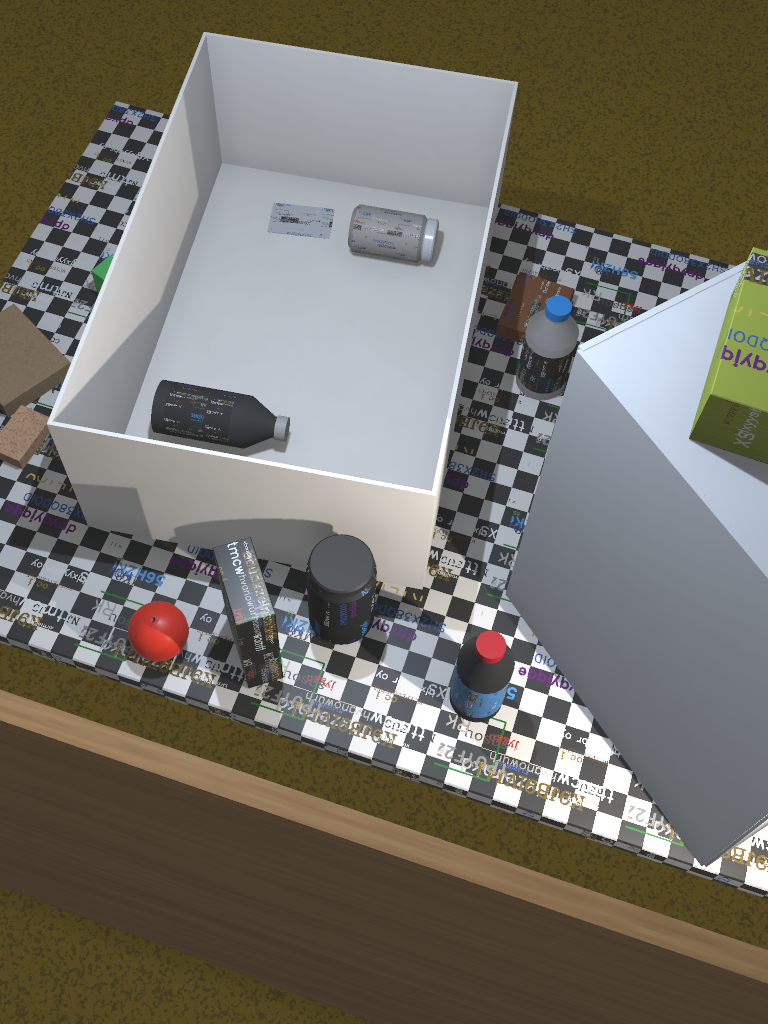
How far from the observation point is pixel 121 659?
1294mm

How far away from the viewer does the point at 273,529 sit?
128.6cm

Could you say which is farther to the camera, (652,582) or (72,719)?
(652,582)

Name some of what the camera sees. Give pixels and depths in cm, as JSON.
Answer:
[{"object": "bottle", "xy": [214, 416], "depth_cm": 137.7}]

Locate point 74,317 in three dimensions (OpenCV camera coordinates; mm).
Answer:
(-403, -253, 1518)

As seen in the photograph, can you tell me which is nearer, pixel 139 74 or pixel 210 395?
pixel 210 395

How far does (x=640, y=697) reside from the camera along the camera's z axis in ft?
3.748

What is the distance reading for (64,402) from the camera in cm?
120.5

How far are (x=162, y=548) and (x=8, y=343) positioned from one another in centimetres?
34.6

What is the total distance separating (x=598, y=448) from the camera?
981mm

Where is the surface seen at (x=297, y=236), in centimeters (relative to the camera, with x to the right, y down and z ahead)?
(-11.8, -37.6, 159.2)

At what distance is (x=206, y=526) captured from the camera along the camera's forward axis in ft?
4.304

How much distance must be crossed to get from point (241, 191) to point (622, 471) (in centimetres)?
87.9

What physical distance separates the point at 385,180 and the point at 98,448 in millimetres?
648

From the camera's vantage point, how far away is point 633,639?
1.095 meters

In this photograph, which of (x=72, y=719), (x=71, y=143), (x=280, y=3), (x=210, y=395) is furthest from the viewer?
(x=280, y=3)

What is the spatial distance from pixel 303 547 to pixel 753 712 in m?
0.545

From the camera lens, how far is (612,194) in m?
2.534
